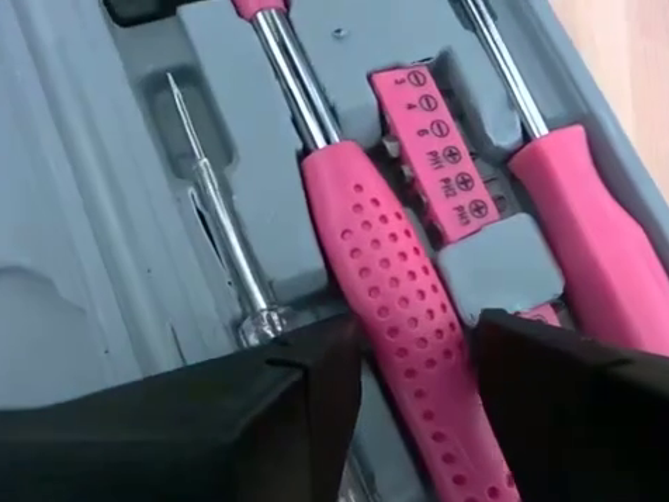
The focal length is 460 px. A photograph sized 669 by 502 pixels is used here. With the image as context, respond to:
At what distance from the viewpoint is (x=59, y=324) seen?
9.5cm

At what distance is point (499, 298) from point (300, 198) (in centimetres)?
5.2

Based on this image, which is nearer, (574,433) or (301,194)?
(574,433)

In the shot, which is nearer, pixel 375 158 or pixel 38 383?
pixel 38 383

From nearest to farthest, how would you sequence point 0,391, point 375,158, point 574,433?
point 574,433 → point 0,391 → point 375,158

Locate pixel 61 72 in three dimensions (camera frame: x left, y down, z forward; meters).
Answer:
(0.059, -0.039, 0.103)

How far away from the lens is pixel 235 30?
0.367 ft

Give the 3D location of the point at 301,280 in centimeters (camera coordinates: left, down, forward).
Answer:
(0.7, 0.6, 10.1)

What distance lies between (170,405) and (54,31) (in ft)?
0.322

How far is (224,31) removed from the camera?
0.365 ft

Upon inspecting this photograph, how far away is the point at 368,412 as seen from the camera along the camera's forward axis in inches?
3.80

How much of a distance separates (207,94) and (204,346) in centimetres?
5.8

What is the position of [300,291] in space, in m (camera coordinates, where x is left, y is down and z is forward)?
(0.007, 0.009, 0.102)

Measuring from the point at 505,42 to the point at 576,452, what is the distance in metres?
0.108

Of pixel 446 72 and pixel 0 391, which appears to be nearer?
pixel 0 391

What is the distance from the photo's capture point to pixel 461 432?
0.093 meters

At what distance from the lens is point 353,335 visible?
0.087m

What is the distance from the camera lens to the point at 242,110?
107mm

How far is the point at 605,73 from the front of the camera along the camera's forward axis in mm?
128

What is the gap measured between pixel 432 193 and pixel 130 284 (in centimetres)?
7.0

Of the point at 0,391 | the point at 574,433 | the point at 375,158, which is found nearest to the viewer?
the point at 574,433

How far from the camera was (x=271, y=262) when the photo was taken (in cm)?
10.0
